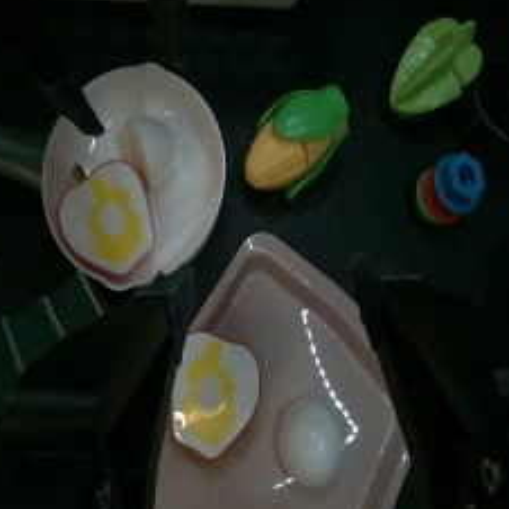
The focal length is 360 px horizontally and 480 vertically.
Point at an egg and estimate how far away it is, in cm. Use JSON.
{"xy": [307, 435], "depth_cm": 21.0}
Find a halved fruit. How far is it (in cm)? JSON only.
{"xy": [210, 390], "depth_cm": 21.0}
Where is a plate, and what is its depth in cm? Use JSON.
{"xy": [147, 111], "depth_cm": 26.3}
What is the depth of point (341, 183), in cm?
27.8
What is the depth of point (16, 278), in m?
0.23
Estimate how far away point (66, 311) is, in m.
0.22
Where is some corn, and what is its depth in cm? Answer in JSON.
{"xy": [300, 138], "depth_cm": 24.3}
